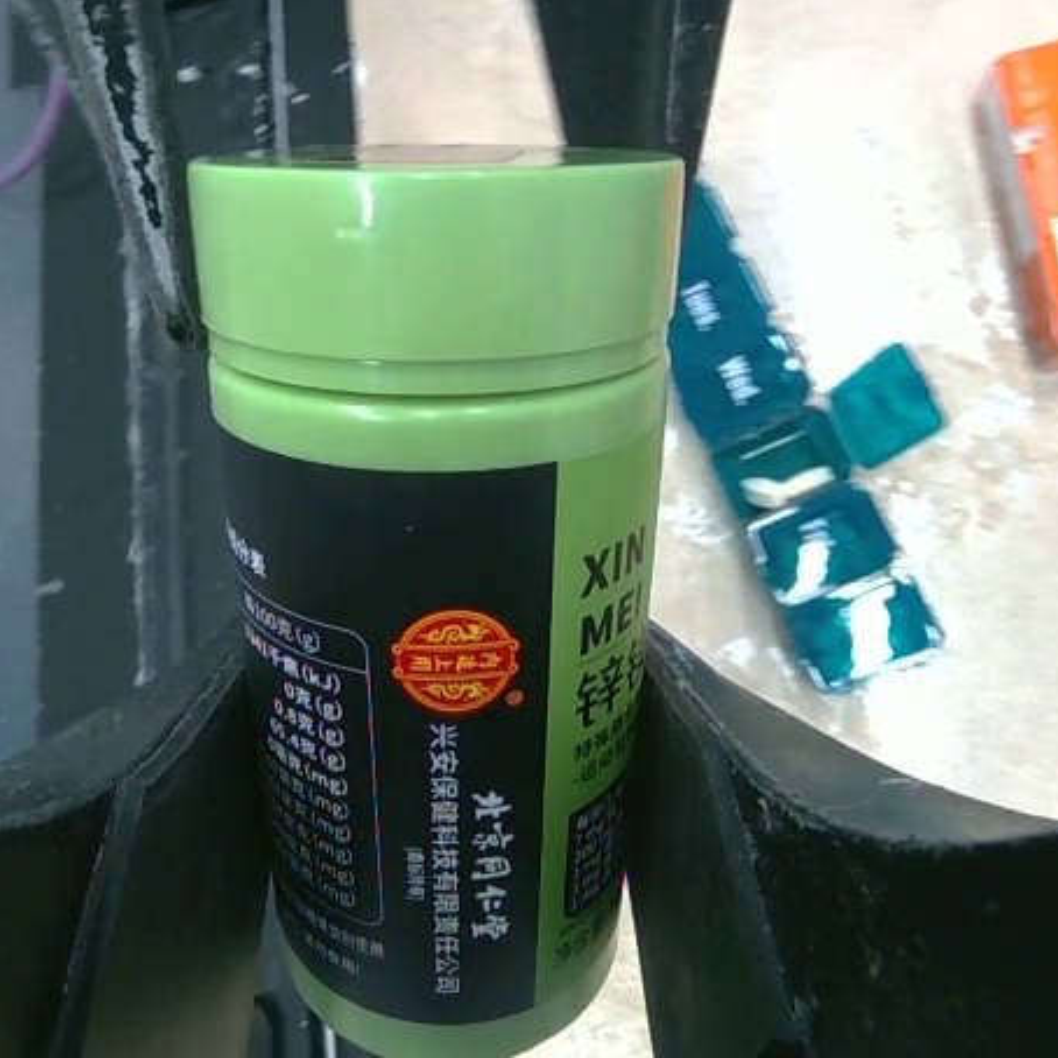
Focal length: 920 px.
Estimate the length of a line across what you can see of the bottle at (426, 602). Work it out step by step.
True size ≈ 4.5 cm
Endpoints: (241, 602), (646, 602)
Size in the image = 646 − 241 = 405 px
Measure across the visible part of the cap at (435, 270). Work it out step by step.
True size ≈ 4.5 cm
Endpoints: (199, 270), (674, 270)
Size in the image = 674 − 199 = 475 px
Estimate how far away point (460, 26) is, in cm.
36.9
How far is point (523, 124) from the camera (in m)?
0.355
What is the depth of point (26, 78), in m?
0.421
